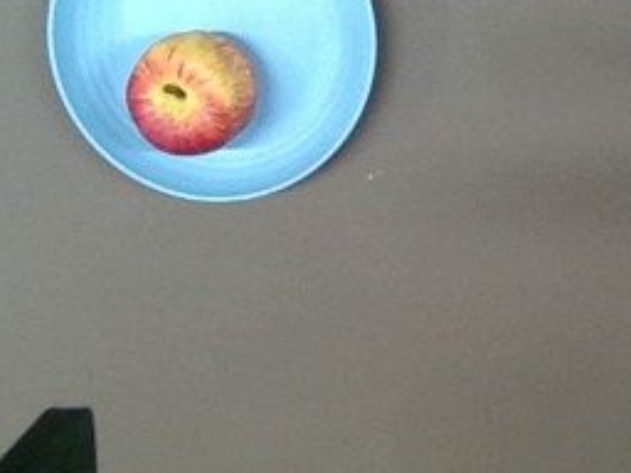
Operator: Where in the image do you see an apple, and how far from the camera (in cm)?
Robot: (x=195, y=92), 54.7 cm
Operator: So is pixel (x=314, y=70) further from the camera than 32 cm, would you say? Write 1 for yes and 0 for no.
Robot: 1
Operator: What depth does the camera see pixel (x=617, y=65) at in cm?
Robot: roughly 57.1 cm
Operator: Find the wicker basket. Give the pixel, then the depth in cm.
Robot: I can't find the wicker basket in this picture.
